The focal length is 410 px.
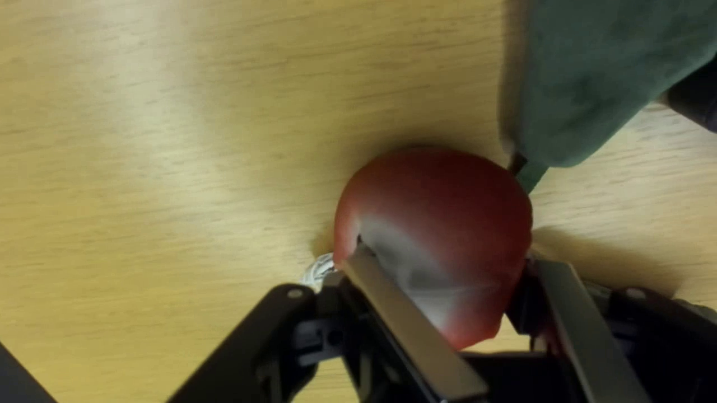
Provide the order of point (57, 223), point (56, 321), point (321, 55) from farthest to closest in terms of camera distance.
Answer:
point (56, 321)
point (57, 223)
point (321, 55)

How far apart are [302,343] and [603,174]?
14.3cm

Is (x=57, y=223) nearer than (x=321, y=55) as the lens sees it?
No

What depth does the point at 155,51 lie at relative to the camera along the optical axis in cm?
15.8

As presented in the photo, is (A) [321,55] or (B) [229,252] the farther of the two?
(B) [229,252]

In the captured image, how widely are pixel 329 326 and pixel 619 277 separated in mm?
159

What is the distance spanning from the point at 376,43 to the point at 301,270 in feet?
0.38

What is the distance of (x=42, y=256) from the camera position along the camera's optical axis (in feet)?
0.72

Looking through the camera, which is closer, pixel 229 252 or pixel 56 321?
pixel 229 252

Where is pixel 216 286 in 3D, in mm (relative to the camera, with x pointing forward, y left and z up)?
(220, 77, -44)

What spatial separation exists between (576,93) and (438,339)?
3.90 inches

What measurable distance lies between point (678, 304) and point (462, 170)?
0.07 meters

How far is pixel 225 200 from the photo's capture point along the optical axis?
7.57 inches

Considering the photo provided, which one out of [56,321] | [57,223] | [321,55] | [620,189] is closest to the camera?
[321,55]

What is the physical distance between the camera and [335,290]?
0.12m

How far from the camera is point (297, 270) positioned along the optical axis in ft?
0.69

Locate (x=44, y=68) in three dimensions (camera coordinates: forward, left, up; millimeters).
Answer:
(165, 127, 54)

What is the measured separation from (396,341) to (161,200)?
15.0cm

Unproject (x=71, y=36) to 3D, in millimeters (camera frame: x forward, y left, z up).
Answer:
(158, 110, 64)

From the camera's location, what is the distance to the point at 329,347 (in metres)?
0.11

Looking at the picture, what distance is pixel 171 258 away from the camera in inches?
8.38

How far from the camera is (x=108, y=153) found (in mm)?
183

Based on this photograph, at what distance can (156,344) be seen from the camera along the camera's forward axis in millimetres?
248
